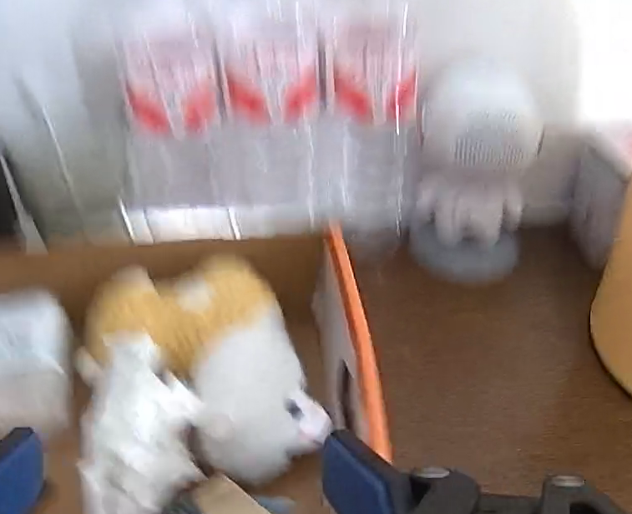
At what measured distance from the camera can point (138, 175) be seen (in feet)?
1.28

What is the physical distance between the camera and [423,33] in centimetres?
39.7

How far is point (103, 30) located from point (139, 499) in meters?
0.29

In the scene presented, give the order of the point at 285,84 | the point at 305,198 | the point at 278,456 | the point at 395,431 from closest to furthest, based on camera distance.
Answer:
the point at 278,456 < the point at 395,431 < the point at 285,84 < the point at 305,198

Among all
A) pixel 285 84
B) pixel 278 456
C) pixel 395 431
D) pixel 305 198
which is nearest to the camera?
pixel 278 456

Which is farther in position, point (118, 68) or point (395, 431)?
point (118, 68)

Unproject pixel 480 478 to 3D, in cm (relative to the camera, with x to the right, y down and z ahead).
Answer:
(8.7, 10.9, 29.4)

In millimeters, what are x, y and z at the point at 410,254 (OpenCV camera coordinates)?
(68, -2, 444)

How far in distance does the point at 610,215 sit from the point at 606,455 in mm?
188

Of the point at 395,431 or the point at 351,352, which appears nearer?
the point at 351,352

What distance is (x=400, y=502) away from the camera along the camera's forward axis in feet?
0.31

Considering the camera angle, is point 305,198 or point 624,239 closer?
point 624,239

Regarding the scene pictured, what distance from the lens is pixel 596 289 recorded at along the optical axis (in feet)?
1.37

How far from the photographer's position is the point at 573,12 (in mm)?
395

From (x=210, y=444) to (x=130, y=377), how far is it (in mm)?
51

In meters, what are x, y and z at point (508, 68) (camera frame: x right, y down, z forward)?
(0.137, -0.130, 0.405)

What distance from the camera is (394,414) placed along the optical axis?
32.9 centimetres

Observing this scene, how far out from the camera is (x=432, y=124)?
1.258 ft

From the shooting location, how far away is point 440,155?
1.283 feet

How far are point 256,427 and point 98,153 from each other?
8.76 inches

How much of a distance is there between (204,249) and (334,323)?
0.08 m

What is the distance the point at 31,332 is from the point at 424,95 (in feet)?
0.92

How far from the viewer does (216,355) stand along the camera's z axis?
29.4 centimetres
